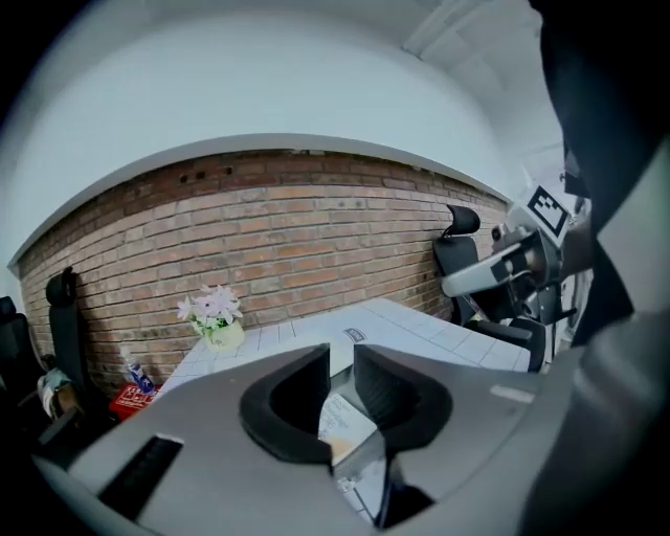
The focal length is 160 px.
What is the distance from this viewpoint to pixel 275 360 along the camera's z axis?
0.077 metres

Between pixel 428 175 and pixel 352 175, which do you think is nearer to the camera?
pixel 352 175

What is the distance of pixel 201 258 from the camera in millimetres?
485

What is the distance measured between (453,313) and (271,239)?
1023 mm

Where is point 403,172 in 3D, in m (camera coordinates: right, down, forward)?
(0.379, -0.547, 0.784)

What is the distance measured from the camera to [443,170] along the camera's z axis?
0.776 m

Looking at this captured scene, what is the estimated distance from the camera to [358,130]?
1.701ft

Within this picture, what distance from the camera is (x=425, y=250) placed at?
86.3 cm

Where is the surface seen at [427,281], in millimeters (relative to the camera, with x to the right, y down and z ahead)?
(550, 82, 883)

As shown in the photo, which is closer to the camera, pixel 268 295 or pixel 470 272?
pixel 470 272

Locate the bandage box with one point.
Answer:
(340, 419)

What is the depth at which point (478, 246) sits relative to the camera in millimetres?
1108

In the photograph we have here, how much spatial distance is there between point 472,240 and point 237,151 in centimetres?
145.8

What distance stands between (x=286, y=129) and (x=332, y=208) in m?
0.355

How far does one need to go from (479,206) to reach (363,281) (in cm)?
145.2

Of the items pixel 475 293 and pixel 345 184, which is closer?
pixel 475 293

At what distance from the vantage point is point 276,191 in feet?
1.870

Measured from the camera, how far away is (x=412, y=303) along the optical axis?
0.848 metres
